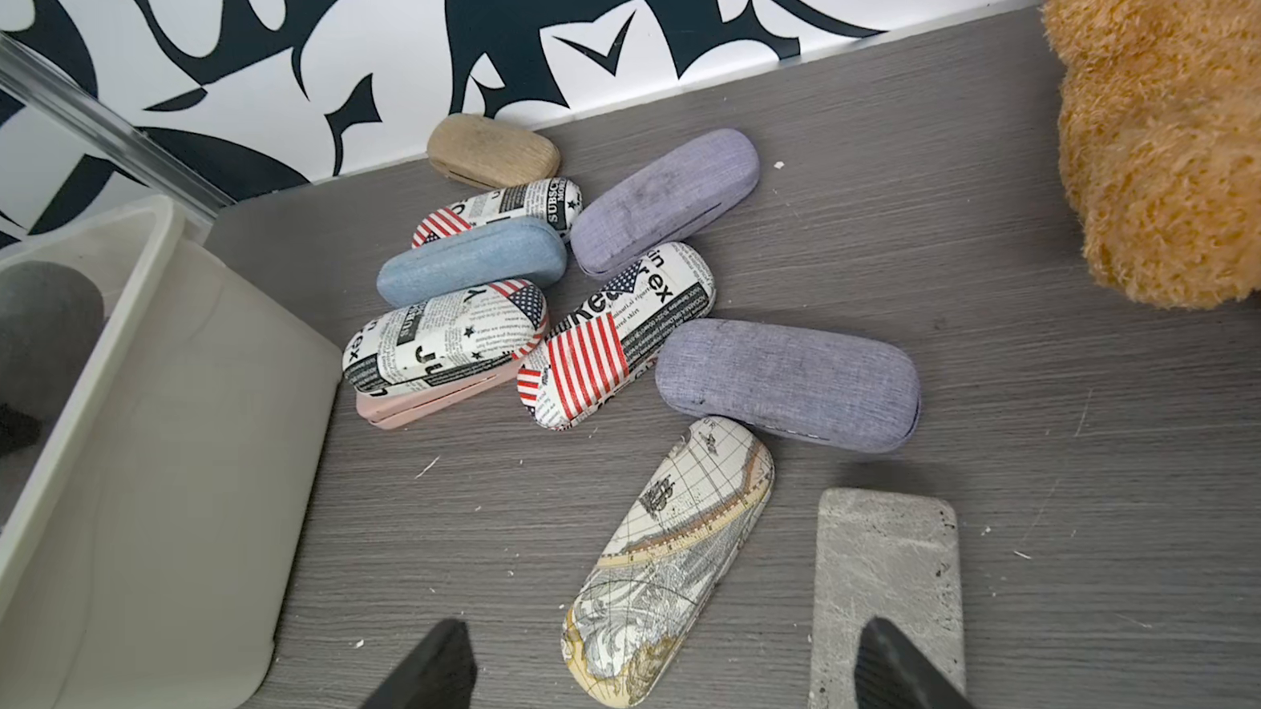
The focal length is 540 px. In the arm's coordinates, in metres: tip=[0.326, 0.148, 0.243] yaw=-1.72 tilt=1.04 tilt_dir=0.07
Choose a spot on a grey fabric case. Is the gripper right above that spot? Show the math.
Grey fabric case: at (820, 386)
Where the gripper would land: (819, 666)
Error right in the picture ≈ 0.018 m
Error up in the picture ≈ 0.128 m
Picture right, in the arm's axes = (cos(yaw), sin(yaw)) = (cos(-1.72), sin(-1.72)) = (-0.149, -0.989)
Picture up, in the arm's axes = (-sin(yaw), cos(yaw)) = (0.989, -0.149)
Move = error right * picture right + error up * picture up = 0.018 * (-0.149, -0.989) + 0.128 * (0.989, -0.149) = (0.124, -0.037) m
Goal = tip + move = (0.326, 0.148) + (0.124, -0.037) = (0.450, 0.111) m
Distance to move = sqrt(0.124^2 + (-0.037)^2) = 0.129 m
Lined up (within 0.02 m)? 0.129 >= 0.02, so no
